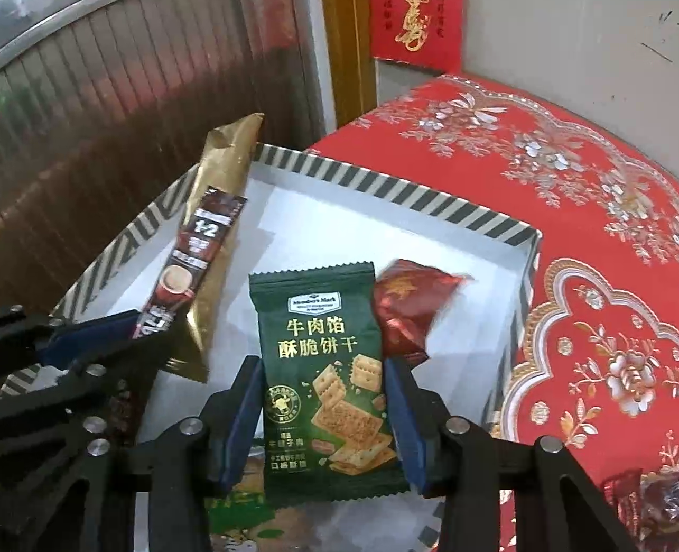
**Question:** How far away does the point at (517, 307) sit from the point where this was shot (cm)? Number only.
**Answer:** 14.2

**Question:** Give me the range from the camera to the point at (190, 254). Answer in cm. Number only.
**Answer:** 15.4

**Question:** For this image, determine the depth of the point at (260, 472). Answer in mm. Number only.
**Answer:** 107

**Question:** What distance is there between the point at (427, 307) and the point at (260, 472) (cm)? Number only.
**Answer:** 9.8

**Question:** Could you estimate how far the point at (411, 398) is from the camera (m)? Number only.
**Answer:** 0.090

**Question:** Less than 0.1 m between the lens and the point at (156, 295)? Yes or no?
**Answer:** No.

